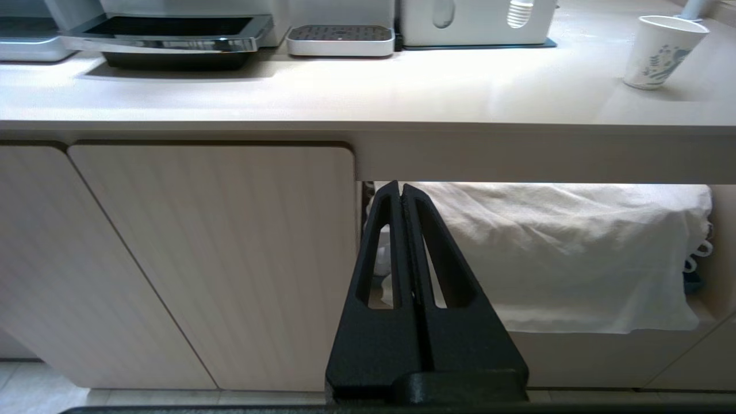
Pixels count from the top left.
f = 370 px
The depth of the cup located at (661, 53) is 53.4 centimetres.
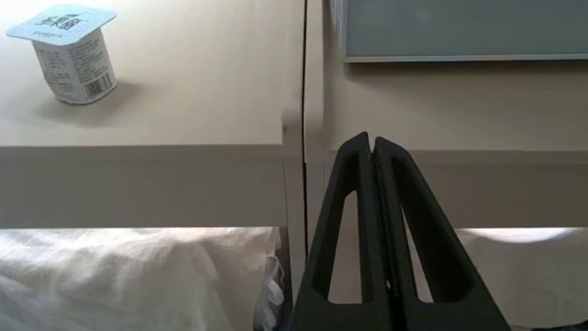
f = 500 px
The depth of point (31, 221) is 44.4 centimetres.
